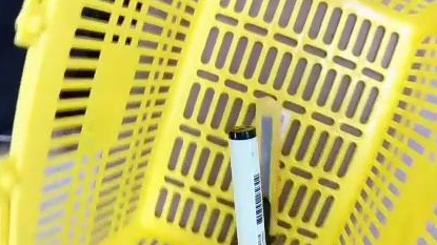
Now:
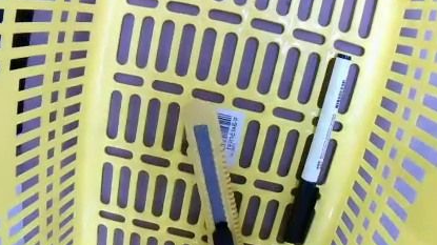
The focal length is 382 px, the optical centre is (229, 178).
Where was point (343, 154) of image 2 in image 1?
[360, 154]
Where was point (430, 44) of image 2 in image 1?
[428, 74]
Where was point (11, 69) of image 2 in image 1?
[137, 46]
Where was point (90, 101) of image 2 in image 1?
[176, 87]
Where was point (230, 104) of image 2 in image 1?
[280, 105]
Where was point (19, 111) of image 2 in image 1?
[134, 78]
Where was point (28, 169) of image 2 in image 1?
[129, 123]
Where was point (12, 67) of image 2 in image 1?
[138, 45]
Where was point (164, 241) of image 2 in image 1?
[212, 208]
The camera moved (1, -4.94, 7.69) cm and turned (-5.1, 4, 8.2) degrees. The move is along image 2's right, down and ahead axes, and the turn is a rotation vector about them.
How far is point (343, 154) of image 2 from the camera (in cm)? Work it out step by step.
Same point in image 1: (360, 154)
Lens distortion: too large to triangulate
Depth by eye ≈ 25.8 cm
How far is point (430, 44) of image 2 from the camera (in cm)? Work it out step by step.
Same point in image 1: (428, 74)
Lens distortion: too large to triangulate
Depth by eye ≈ 18.1 cm
